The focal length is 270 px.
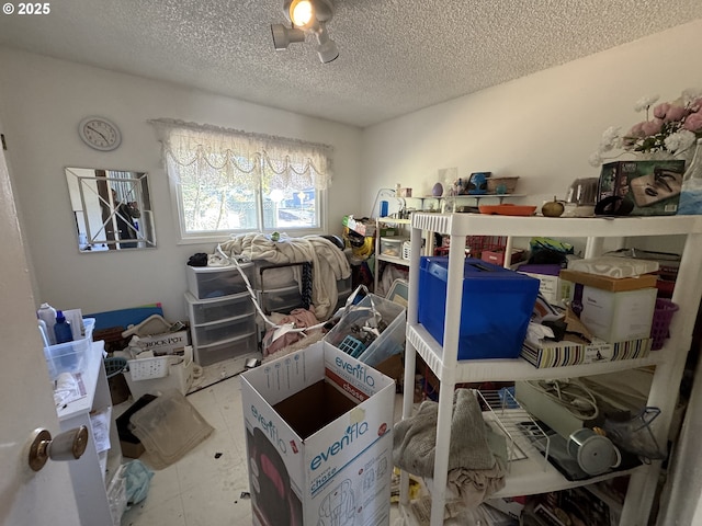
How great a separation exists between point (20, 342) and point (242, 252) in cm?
206

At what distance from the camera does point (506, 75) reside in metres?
2.00

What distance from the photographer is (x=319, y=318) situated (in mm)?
2605

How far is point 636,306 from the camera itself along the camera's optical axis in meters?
0.67

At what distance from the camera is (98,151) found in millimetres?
2064

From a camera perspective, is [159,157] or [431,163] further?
[431,163]

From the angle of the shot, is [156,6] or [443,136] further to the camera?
[443,136]

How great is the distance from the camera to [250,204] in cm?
285

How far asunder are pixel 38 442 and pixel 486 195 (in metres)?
2.41

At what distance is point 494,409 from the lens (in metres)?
1.06

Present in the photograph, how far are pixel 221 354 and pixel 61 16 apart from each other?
2.34 m

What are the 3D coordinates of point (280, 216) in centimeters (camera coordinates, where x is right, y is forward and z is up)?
(-79, 306, 52)

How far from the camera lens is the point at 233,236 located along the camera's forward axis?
108 inches

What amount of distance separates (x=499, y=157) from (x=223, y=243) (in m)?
2.52

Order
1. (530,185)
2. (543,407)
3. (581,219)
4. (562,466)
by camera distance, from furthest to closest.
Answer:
(530,185)
(543,407)
(562,466)
(581,219)

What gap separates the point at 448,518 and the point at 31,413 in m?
1.25

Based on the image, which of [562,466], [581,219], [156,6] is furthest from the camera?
[156,6]

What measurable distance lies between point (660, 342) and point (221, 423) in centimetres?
209

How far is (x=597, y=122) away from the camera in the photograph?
5.59 feet

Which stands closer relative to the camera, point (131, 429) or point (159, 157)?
point (131, 429)

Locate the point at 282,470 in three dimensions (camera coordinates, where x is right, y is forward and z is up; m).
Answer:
(-0.17, 0.68, -0.51)

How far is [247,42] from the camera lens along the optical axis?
165cm

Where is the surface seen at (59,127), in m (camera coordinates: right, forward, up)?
(-2.05, 1.93, 0.95)
